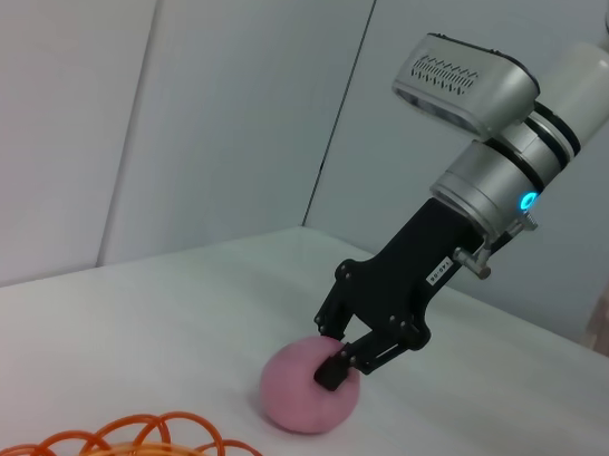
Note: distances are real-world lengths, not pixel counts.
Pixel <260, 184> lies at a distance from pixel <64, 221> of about 294 millimeters.
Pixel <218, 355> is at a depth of 513 millimeters.
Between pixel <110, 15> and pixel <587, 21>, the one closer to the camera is pixel <110, 15>.
